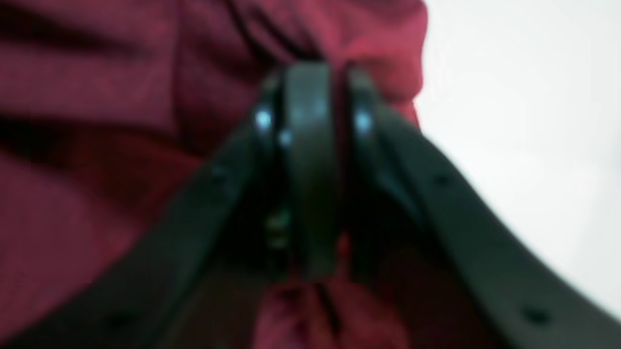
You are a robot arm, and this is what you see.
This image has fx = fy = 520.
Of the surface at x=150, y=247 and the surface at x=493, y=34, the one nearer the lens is the surface at x=150, y=247.
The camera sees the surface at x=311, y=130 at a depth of 9.9 cm.
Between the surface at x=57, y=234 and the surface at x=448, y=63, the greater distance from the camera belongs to the surface at x=448, y=63.
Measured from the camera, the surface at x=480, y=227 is 7.2 cm away.
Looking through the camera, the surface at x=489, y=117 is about 22.7 cm away.
